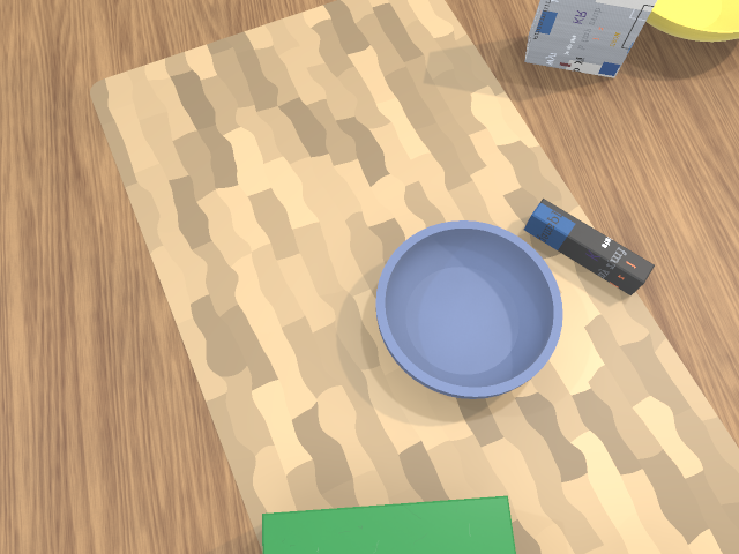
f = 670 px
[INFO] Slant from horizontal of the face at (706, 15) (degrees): 0
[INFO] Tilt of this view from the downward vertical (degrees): 22
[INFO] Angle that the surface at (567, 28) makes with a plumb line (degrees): 0
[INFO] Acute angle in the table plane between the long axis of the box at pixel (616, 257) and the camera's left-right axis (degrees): 35
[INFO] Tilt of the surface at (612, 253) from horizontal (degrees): 1
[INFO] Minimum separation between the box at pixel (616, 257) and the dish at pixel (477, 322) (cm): 1.9
